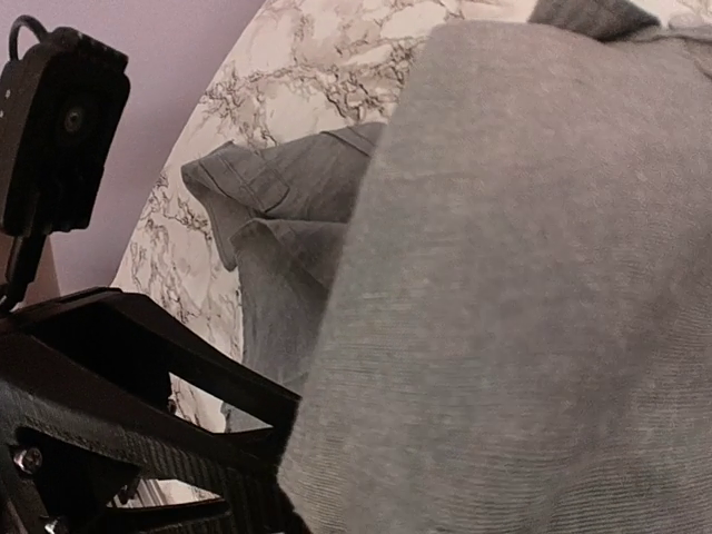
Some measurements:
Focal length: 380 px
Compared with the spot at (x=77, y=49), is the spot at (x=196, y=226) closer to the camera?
No.
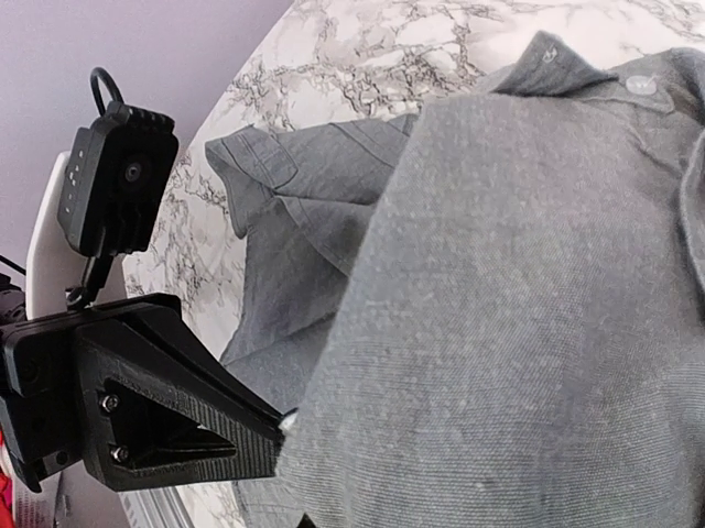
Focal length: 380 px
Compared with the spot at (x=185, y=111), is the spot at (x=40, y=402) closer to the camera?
Yes.
